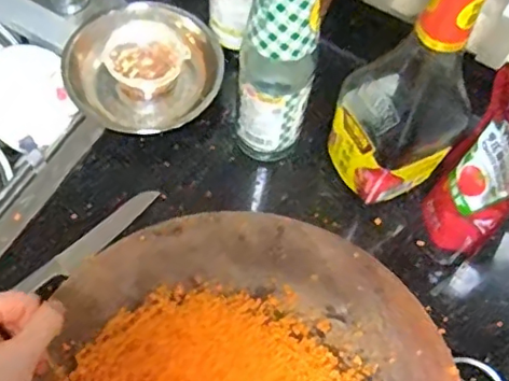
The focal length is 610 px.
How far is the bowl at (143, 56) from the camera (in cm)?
58.4
